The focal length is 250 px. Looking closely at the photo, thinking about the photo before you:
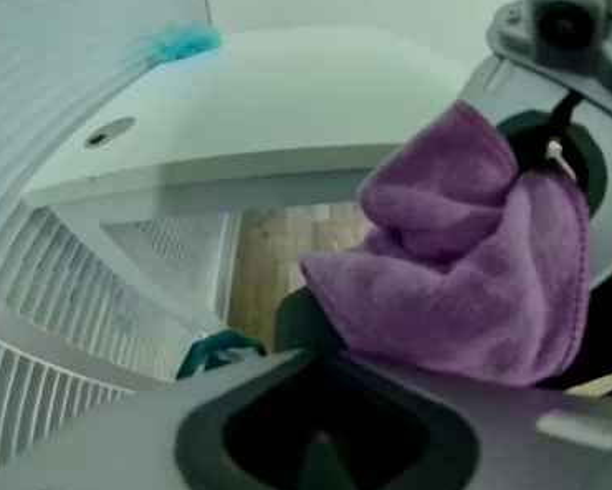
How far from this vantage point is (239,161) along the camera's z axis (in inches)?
7.37

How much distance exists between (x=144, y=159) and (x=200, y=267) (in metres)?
0.619

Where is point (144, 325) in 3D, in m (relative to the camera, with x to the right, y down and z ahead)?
(-0.329, 0.168, 0.450)

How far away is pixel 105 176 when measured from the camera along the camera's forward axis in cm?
18.3

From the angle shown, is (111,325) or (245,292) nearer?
(111,325)

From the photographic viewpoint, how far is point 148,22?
0.388 m

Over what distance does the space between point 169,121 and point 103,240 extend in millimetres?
172

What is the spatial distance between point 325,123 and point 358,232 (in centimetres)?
88.1

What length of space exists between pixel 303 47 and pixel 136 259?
0.486 metres

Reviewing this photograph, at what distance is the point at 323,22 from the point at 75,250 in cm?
105.0

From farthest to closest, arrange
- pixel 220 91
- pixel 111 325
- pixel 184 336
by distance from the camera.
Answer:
pixel 184 336 > pixel 111 325 > pixel 220 91

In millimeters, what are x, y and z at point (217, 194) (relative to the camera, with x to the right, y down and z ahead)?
(-85, -48, 227)

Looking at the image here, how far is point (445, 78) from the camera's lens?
0.289 m

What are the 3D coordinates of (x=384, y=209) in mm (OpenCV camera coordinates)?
(36, -16, 111)

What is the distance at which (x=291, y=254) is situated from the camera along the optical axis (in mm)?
1007

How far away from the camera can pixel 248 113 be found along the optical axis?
224 millimetres

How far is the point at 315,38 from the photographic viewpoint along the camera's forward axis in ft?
1.540

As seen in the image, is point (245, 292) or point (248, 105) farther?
point (245, 292)

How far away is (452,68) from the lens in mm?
324

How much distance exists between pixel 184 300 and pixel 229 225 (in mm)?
612

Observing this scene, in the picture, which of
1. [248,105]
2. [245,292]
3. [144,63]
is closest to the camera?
[248,105]

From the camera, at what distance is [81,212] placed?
8.82 inches
